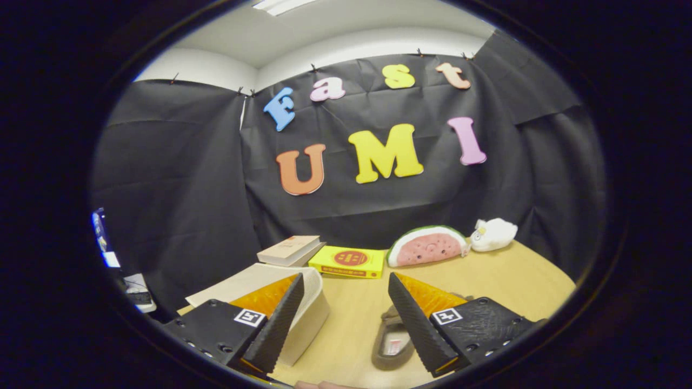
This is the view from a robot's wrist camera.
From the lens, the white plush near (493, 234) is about 46.4 centimetres away.
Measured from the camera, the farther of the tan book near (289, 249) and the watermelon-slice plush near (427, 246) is the tan book.
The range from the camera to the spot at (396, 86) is 84.1 centimetres.
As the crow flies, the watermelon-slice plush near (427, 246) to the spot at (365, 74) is 121.0 centimetres.
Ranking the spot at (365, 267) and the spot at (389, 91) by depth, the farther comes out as the spot at (389, 91).
